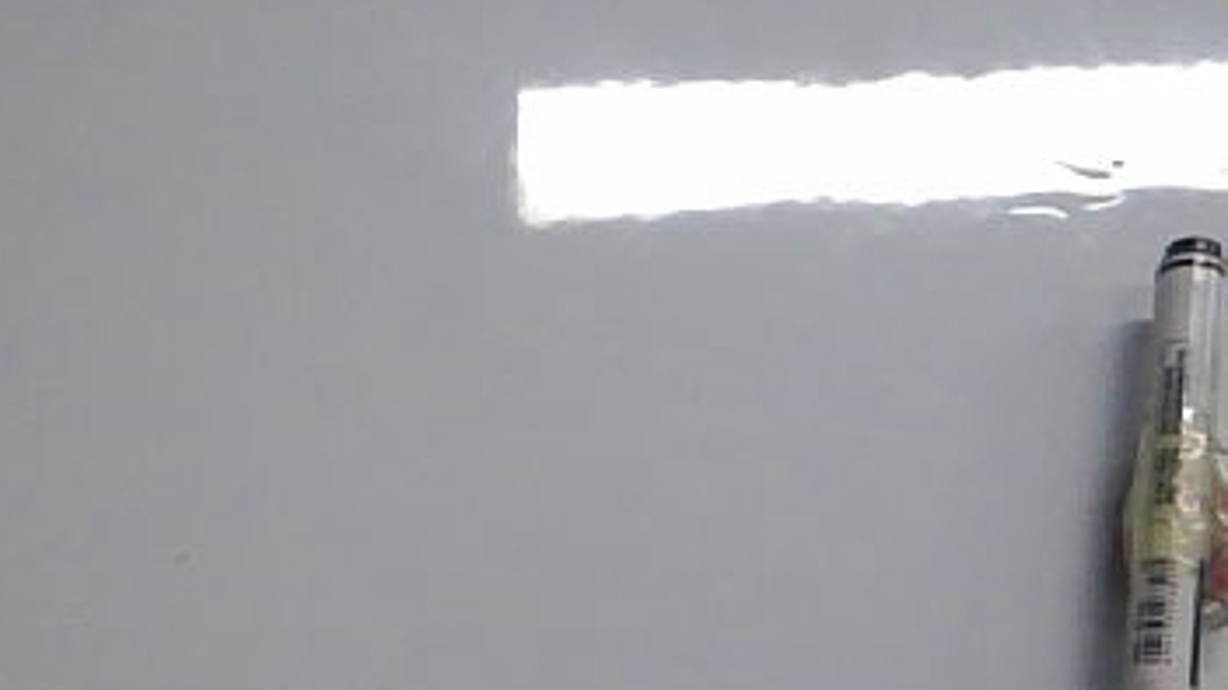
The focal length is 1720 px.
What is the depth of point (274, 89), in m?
0.410
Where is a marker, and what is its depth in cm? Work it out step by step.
Position in the image: (1173, 485)
Edges: (1127, 533), (1210, 537)
Span in pixels = sqrt((1210 - 1127)**2 + (537 - 533)**2) = 83 px
Real span ~ 1.7 cm
Distance = focal length * real span / span in pixels = 1720 * 1.7 / 83 = 35.2 cm
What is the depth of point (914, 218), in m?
0.411
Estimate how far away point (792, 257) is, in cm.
40.5
